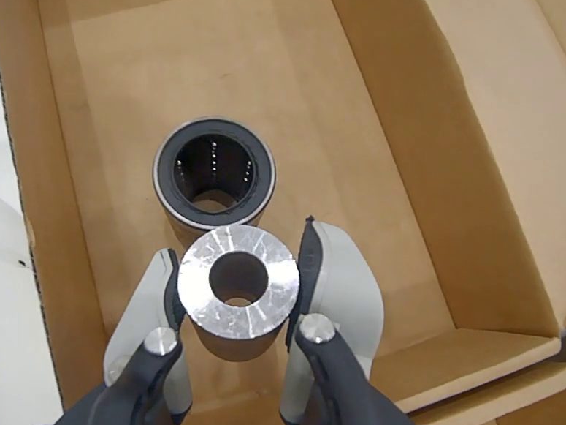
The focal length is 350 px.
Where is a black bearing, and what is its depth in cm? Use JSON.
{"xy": [217, 213], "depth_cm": 14.0}
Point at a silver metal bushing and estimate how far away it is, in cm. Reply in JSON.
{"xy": [272, 288], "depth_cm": 10.8}
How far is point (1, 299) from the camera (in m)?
0.115
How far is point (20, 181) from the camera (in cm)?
14.1
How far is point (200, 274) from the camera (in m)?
0.109
